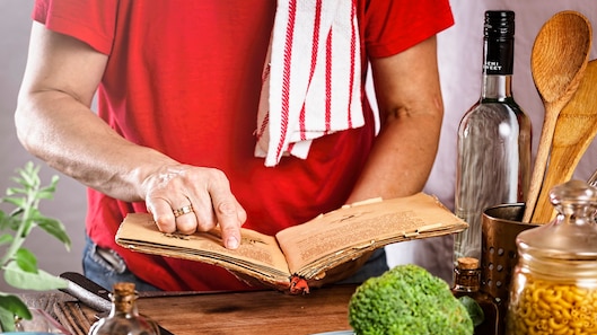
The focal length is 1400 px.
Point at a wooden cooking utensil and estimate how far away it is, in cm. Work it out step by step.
Pixel: (556, 82)
Opposite edges: (527, 220), (570, 12)
Size in pixels = √((570 − 527)² + (220 − 12)²) = 212 px
Physical size ≈ 20.5 cm
Depth = focal length × physical size / size in pixels = 1400 × 20.5 / 212 = 135.4 cm
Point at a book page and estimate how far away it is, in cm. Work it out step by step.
Pixel: (365, 229)
Opposite edges: (281, 247), (448, 211)
Size in pixels = √((448 − 281)² + (247 − 211)²) = 171 px
Physical size ≈ 17.4 cm
Depth = focal length × physical size / size in pixels = 1400 × 17.4 / 171 = 142.5 cm
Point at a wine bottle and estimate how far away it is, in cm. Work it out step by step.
Pixel: (491, 139)
Opposite edges: (477, 258), (507, 10)
Size in pixels = √((507 − 477)² + (258 − 10)²) = 250 px
Physical size ≈ 27.1 cm
Depth = focal length × physical size / size in pixels = 1400 × 27.1 / 250 = 151.8 cm
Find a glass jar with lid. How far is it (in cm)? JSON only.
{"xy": [571, 307], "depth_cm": 114.6}
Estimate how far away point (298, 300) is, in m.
1.489
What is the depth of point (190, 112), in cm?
184.0
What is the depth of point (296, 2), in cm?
178.2
